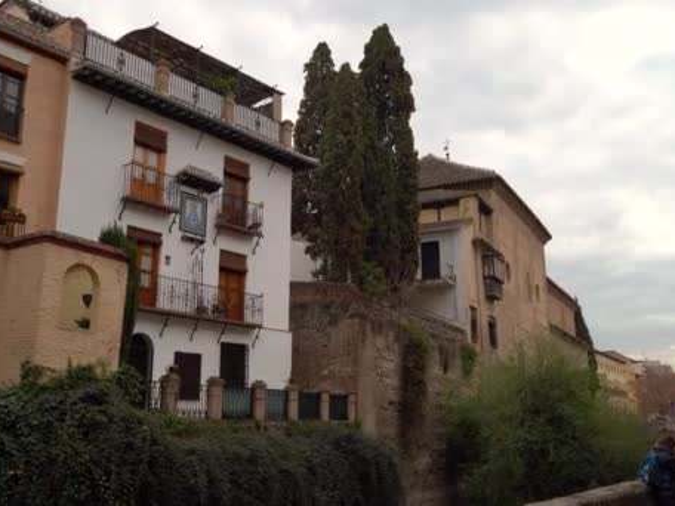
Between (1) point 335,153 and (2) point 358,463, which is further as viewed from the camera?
(1) point 335,153

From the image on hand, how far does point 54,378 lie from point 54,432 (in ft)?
4.31

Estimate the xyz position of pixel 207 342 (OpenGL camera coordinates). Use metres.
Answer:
(-3.31, -2.29, -18.27)

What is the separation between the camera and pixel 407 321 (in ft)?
72.9

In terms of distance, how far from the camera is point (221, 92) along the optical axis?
20.6 m

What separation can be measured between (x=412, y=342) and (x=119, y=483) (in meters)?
12.6

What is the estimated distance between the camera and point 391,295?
77.1ft

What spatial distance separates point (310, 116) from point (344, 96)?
2.67 m

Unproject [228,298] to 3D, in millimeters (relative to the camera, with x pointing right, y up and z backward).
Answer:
(-2963, -1229, -19475)

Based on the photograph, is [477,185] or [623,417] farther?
[477,185]

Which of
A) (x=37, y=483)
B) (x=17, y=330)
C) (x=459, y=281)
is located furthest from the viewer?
(x=459, y=281)

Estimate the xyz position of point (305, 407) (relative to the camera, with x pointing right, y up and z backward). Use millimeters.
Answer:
(-799, -3889, -17971)

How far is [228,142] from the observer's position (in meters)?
20.0

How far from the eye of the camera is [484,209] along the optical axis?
33454 mm

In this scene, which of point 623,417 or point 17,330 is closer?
point 17,330

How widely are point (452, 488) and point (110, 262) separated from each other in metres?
14.4

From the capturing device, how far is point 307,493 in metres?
14.6

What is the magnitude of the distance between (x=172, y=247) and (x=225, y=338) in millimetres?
2777

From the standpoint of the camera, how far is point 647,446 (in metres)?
20.3

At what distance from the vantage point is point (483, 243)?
32.0m

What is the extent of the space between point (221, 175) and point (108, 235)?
4795 mm

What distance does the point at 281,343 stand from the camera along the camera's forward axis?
20.3 m

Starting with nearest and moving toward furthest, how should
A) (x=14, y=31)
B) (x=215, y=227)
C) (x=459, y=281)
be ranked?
(x=14, y=31) → (x=215, y=227) → (x=459, y=281)
